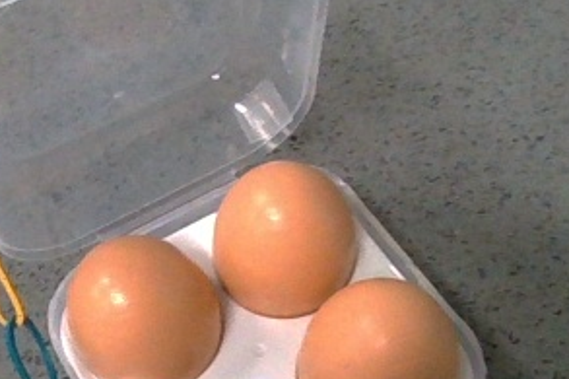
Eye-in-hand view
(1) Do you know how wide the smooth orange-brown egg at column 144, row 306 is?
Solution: 4.4 cm
